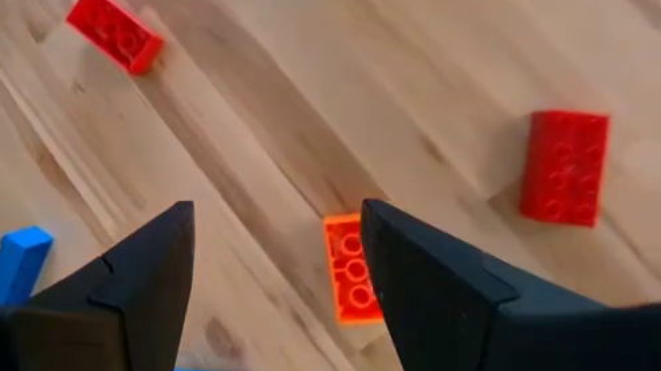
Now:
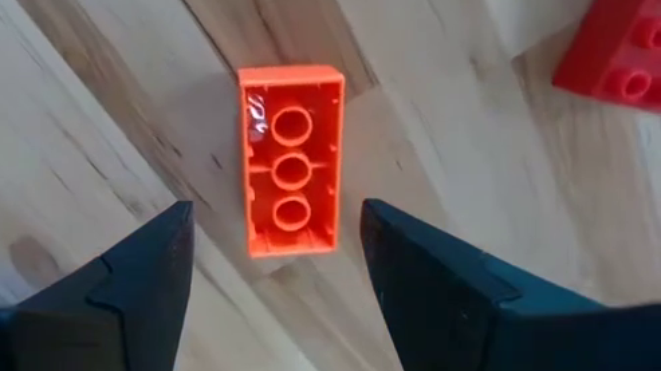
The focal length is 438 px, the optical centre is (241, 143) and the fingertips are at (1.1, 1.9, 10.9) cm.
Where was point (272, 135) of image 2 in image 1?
[343, 250]
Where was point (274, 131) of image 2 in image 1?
[344, 248]
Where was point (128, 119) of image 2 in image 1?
[270, 249]
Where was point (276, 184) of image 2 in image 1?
[349, 278]
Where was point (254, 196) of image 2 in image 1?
[338, 287]
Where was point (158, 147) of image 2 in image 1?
[287, 264]
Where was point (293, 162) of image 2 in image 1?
[356, 264]
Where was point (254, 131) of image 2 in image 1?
[333, 248]
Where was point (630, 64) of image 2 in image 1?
[549, 197]
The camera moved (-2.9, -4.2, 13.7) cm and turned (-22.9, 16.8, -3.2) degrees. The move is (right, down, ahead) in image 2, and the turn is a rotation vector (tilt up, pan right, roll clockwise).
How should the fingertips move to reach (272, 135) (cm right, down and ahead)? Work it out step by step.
In image 1: (343, 250)
Lens distortion: small
Without the rotation = (343, 250) rotated by (22.9, -16.8, 3.2) degrees = (210, 72)
Shift in y = 72 - 135 = -63 px
Pixels from centre = 72 - 143 = -71 px
Depth = (focal length * move down - pixels from centre * move ahead) / shift = (438 * (-4.2) - (-71) * 13.7) / (-63) = (-1839.6 - (-972.7)) / (-63) = -866.9 / (-63) = 13.8 cm
Right of the camera = (x - centre x) * depth / focal length = (272 - 241) * 13.8 / 438 = 1.0 cm
Down from the camera = (y - centre y) * depth / focal length = (135 - 143) * 13.8 / 438 = -0.3 cm
Offset = (right, down, depth) - fingertips = (1.0, -0.3, 13.8) - (1.1, 1.9, 10.9) = (-0.1, -2.2, 2.9) cm
Would closing now pinch that exact spot? no
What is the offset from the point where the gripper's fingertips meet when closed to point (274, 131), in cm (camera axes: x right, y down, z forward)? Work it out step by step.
In image 1: (344, 248)
Lens distortion: small
Without the rotation = (344, 248) rotated by (22.9, -16.8, 3.2) degrees = (211, 71)
Shift in x = 211 - 274 = -63 px
Pixels from centre = 211 - 241 = -30 px
Depth = (focal length * move right - pixels from centre * move ahead) / shift = (438 * (-2.9) - (-30) * 13.7) / (-63) = (-1270.2 - (-411)) / (-63) = -859.2 / (-63) = 13.6 cm
Right of the camera = (x - centre x) * depth / focal length = (274 - 241) * 13.6 / 438 = 1.0 cm
Down from the camera = (y - centre y) * depth / focal length = (131 - 143) * 13.6 / 438 = -0.4 cm
Offset = (right, down, depth) - fingertips = (1.0, -0.4, 13.6) - (1.1, 1.9, 10.9) = (-0.1, -2.3, 2.7) cm
Would closing now pinch that exact spot? no
